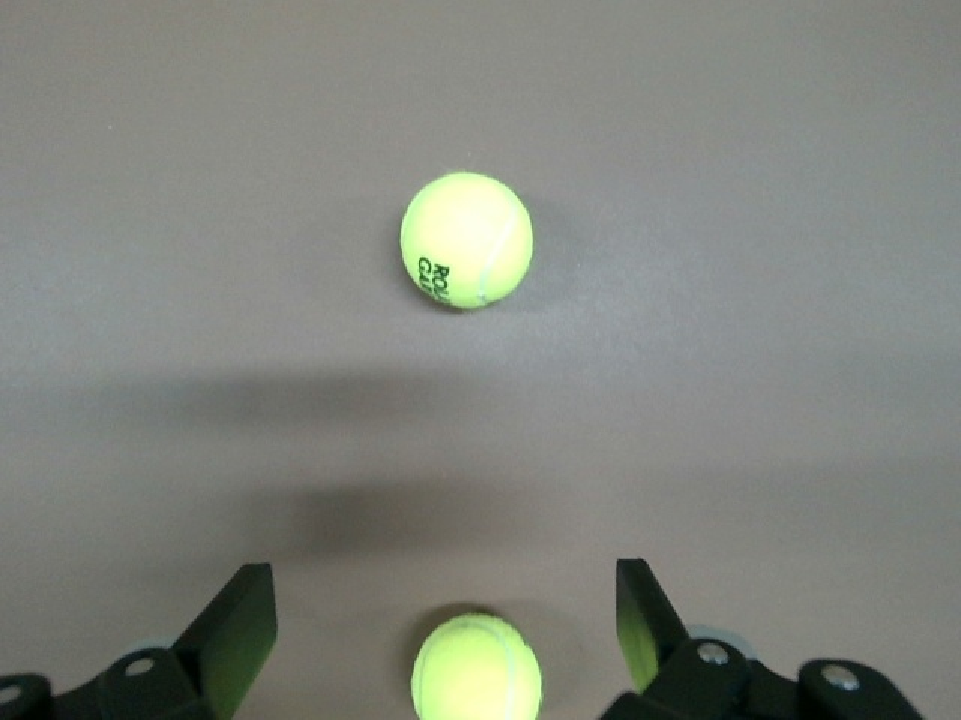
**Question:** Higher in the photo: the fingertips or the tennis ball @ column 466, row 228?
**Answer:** the tennis ball @ column 466, row 228

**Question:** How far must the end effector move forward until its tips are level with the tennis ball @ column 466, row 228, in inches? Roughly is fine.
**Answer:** 5

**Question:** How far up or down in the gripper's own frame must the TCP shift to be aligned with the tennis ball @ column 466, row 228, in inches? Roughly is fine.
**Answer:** 4 up

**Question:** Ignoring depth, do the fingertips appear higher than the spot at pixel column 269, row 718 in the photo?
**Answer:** yes

